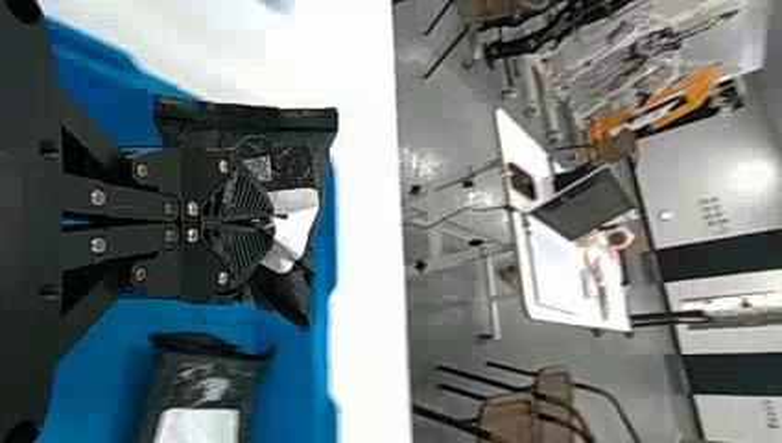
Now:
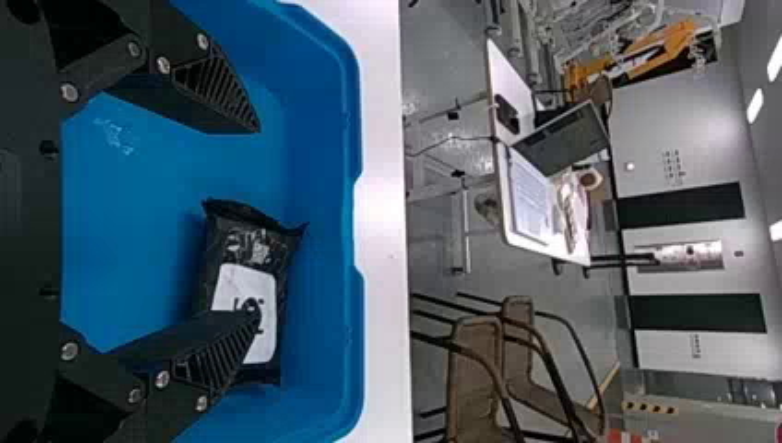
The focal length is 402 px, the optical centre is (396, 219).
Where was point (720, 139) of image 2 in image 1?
[760, 184]
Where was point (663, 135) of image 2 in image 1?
[696, 183]
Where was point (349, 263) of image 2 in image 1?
[322, 392]
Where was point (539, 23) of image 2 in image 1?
[555, 83]
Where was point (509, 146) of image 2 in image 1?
[527, 214]
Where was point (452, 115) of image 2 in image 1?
[467, 183]
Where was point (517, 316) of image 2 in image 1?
[553, 390]
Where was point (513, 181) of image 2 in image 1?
[533, 251]
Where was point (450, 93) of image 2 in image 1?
[469, 156]
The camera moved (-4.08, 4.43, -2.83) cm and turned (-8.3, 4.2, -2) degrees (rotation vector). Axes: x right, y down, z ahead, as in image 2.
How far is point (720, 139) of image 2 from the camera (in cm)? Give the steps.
In image 1: (760, 184)
Lens distortion: small
Without the rotation = (760, 184) rotated by (8.3, -4.2, 2) degrees = (718, 140)
Disparity in x = 718 - 720 = -2 px, too small to triangulate
Depth by eye ≈ 697.6 cm
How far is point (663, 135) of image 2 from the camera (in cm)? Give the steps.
In image 1: (696, 183)
Lens distortion: small
Without the rotation = (696, 183) rotated by (8.3, -4.2, 2) degrees = (660, 136)
Disparity in x = 660 - 663 = -3 px, too small to triangulate
Depth by eye ≈ 759.4 cm
